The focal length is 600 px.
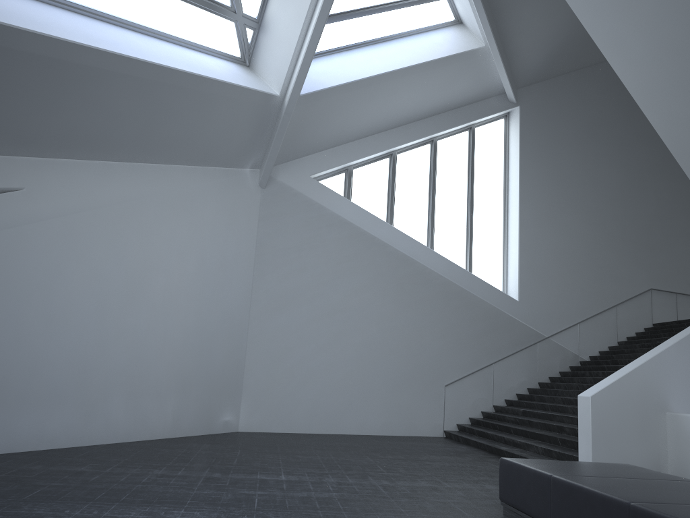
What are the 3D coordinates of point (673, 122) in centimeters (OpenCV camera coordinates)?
(567, -235, 1031)

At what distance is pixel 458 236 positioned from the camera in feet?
55.6

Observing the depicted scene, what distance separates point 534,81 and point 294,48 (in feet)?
30.5

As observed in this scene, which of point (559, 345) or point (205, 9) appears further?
point (559, 345)

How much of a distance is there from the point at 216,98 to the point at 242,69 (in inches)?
62.3

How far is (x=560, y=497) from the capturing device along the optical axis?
5046mm

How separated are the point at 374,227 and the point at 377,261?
0.87m

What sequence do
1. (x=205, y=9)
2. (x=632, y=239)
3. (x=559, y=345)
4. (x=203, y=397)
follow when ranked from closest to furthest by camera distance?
(x=205, y=9), (x=203, y=397), (x=559, y=345), (x=632, y=239)

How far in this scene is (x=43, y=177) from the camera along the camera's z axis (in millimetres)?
8917

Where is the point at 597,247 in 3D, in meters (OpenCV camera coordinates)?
(7.68, -0.36, 18.19)

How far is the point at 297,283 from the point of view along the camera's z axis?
14146 mm

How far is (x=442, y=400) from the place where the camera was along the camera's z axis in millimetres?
15222

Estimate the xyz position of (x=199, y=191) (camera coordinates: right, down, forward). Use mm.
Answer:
(-2927, -1365, 12044)

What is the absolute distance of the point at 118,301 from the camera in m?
10.0

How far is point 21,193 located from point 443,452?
8.55 m

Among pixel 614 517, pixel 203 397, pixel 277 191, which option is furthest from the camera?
pixel 277 191

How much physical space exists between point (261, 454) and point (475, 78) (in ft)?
37.6

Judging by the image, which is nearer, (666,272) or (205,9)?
(205,9)

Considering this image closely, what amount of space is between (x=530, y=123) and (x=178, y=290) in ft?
38.8

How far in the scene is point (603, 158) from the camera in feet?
62.0

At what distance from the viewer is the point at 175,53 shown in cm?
1028

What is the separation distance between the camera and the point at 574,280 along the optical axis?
17.6m

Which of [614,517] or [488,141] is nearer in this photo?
[614,517]
